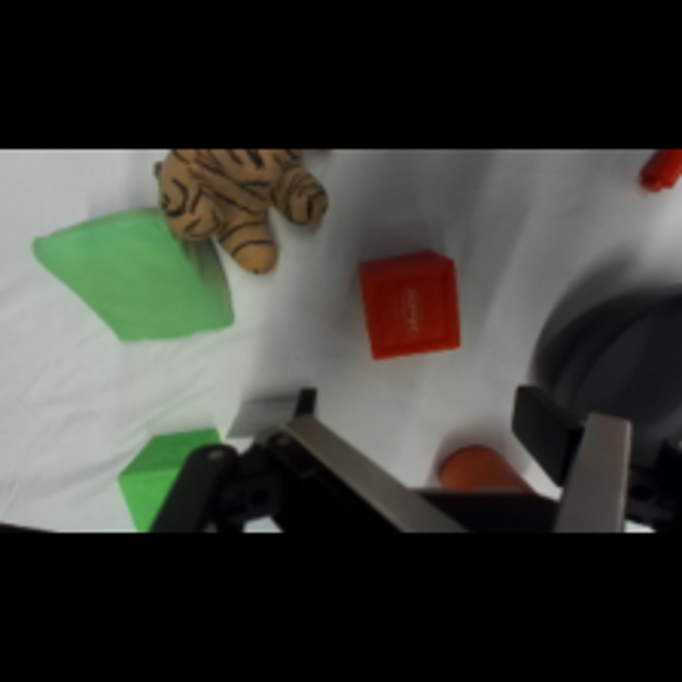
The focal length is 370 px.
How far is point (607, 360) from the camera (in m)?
0.281
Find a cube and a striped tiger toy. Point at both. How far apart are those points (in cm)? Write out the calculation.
Cube: pixel (409, 302), depth ≈ 22.6 cm
Striped tiger toy: pixel (242, 199), depth ≈ 22.7 cm
Gap in the image plane ≈ 12.1 cm
Depth gap = 22.7 - 22.6 = 0.1 cm
Distance = √(gap in the image plane² + depth gap²) = √(12.1² + 0.1²) = 12.1 cm
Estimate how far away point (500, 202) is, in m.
0.254
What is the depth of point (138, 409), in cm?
30.6
